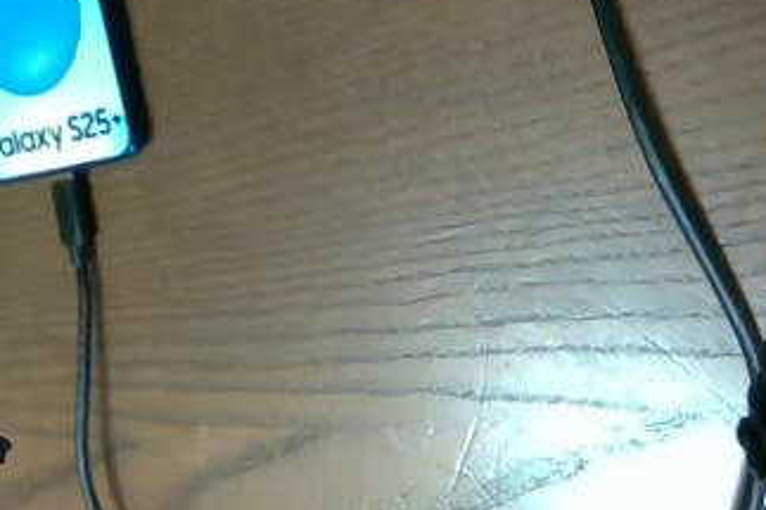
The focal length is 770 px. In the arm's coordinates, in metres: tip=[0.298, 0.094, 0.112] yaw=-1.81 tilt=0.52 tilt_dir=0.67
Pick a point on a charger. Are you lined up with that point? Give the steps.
Charger: pixel (77, 214)
Going straight down, the gripper lands at: (527, 243)
Gap right in the image ≈ -0.152 m
Gap up in the image ≈ -0.005 m (as if seen from straight overhead; perspective puts the point's pixel above the landing spot)
Image right, in the arm's axes = (cos(yaw), sin(yaw)) = (cos(-1.81), sin(-1.81)) = (-0.237, -0.972)
Image up, in the arm's axes = (-sin(yaw), cos(yaw)) = (0.972, -0.237)
Move = gap right × image right + gap up × image up = -0.152 × (-0.237, -0.972) + (-0.005) × (0.972, -0.237) = (0.031, 0.149) m
Goal = tip + move = (0.298, 0.094) + (0.031, 0.149) = (0.329, 0.243) m
Distance to move = √(0.031² + 0.149²) = 0.152 m
Lined up (within 0.02 m)? 0.152 ≥ 0.02, so no
